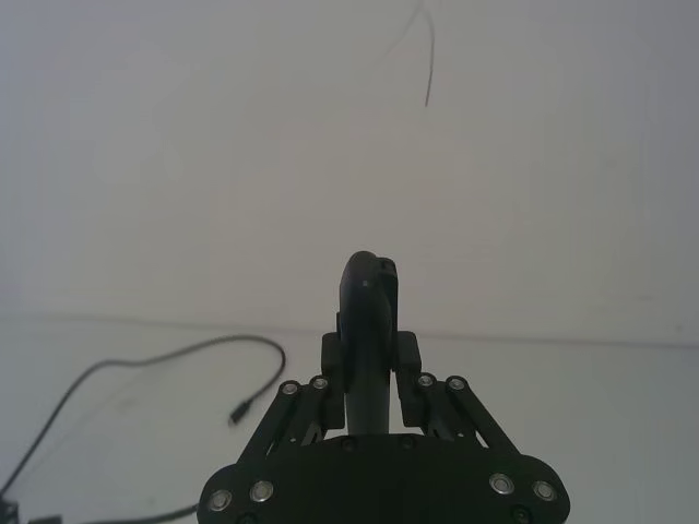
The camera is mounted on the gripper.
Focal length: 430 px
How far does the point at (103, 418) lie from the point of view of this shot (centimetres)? 50.3 centimetres.
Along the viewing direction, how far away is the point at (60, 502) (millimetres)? 402 millimetres.
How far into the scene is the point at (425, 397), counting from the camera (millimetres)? 146 millimetres.
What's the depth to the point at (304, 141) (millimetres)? 579 millimetres.
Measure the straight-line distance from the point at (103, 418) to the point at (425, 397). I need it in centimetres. 49.8 centimetres.
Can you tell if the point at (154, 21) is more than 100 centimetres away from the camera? No.
